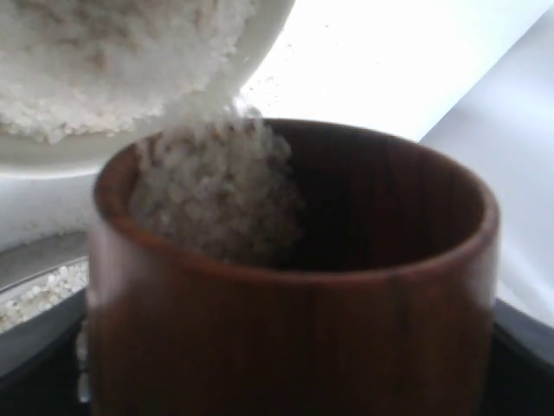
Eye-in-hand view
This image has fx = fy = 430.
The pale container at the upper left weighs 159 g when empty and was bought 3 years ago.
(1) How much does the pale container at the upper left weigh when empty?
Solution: 159 g
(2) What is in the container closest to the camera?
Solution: Whitish grains
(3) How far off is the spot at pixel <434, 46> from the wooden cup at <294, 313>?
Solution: 373 millimeters
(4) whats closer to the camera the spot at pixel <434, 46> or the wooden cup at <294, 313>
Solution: the wooden cup at <294, 313>
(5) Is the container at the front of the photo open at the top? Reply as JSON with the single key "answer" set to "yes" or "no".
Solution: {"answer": "yes"}
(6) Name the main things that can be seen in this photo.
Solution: Brown wooden cup, pale bowl, whitish grains
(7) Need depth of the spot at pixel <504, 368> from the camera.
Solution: 77 millimeters
